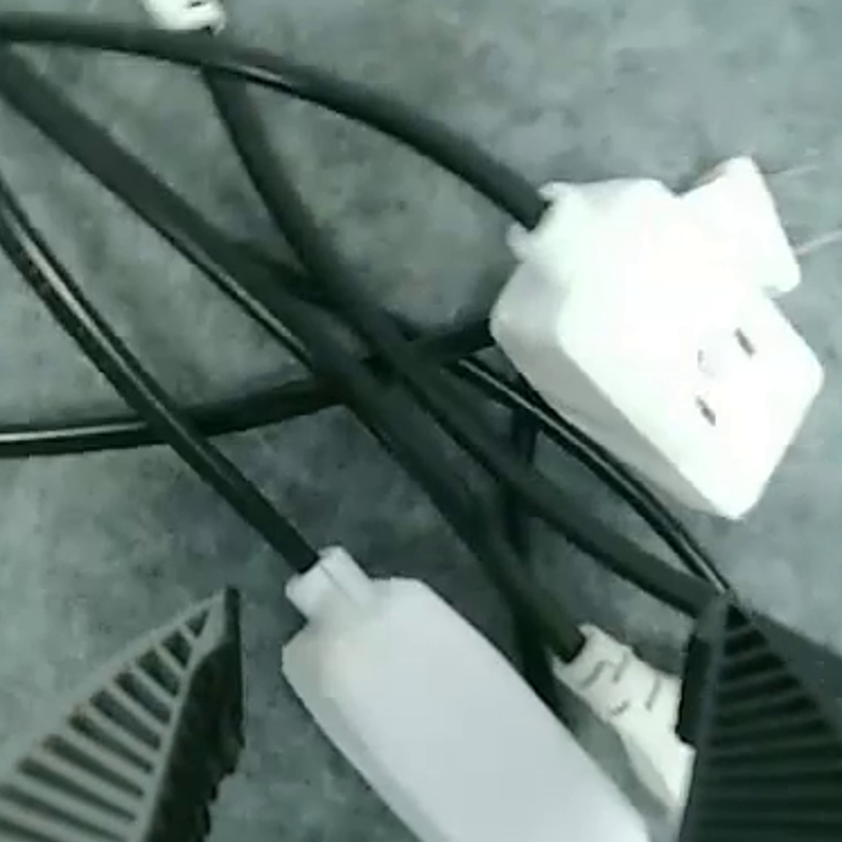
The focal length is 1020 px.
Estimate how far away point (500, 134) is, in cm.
15.3
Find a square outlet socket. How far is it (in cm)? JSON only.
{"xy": [660, 344], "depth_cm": 13.6}
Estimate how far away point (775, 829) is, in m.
0.084
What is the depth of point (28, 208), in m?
0.138
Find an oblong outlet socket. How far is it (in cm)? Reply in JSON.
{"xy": [457, 752], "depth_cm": 12.3}
